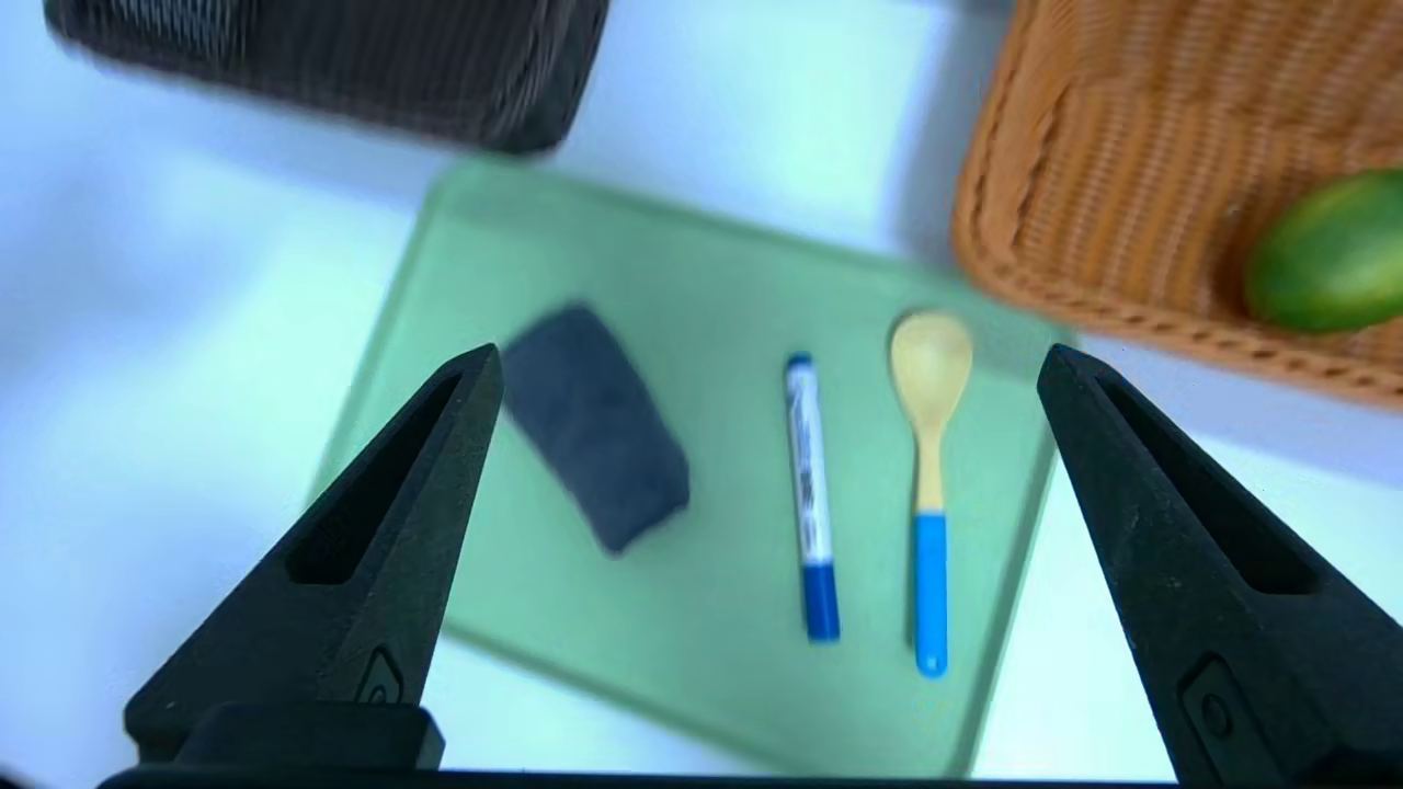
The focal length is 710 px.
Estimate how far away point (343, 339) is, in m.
0.43
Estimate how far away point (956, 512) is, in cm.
36.5
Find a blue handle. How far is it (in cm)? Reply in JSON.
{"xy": [932, 585], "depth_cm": 34.4}
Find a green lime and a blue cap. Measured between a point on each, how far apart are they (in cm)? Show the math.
Green lime: pixel (1329, 266), depth: about 31.0 cm
Blue cap: pixel (822, 604), depth: about 35.2 cm
Difference in the image plane: about 27.0 cm
Depth difference = 35.2 - 31.0 = 4.2 cm
Total distance = sqrt(difference in the image plane^2 + depth difference^2) = sqrt(27.0^2 + 4.2^2) = 27.3 cm
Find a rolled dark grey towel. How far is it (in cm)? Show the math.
Location: (597, 421)
Edge pixels: (528, 327), (664, 520)
Span in pixels = sqrt((664 - 528)^2 + (520 - 327)^2) = 236 px
True span: about 12.1 cm
Depth = focal length * true span / span in pixels = 710 * 12.1 / 236 = 36.4 cm
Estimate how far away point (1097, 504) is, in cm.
9.9
